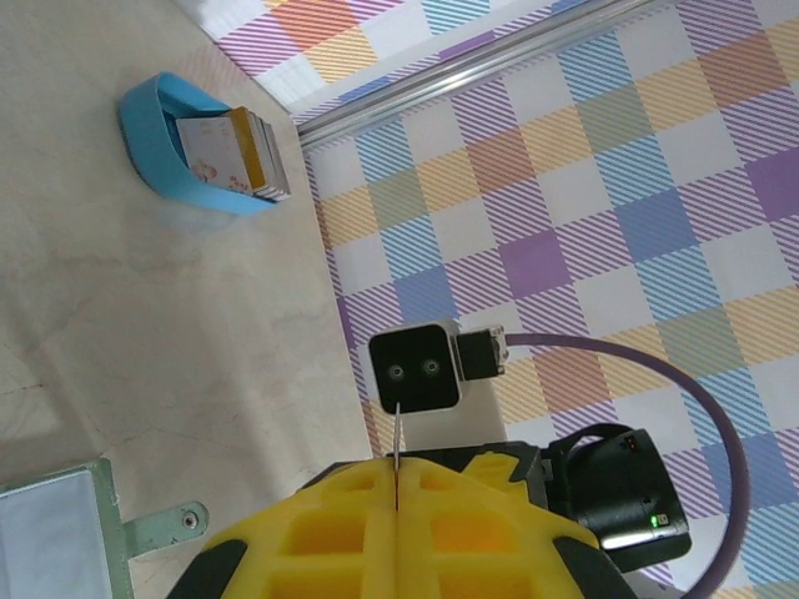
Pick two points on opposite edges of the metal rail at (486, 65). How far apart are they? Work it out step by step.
Real size: about 4.9 cm
Opposite edges: (479, 48), (491, 77)
Apparent size = sqrt((491 - 479)^2 + (77 - 48)^2) = 31 px
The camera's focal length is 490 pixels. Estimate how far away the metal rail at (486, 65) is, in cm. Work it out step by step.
Distance = focal length * real size / apparent size = 490 * 4.9 / 31 = 77.5 cm
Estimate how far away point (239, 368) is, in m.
0.457
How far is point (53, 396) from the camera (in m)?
0.276
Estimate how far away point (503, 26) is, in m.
0.762
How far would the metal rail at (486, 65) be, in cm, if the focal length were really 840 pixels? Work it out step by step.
Distance = focal length * real size / apparent size = 840 * 4.9 / 31 = 132.8 cm
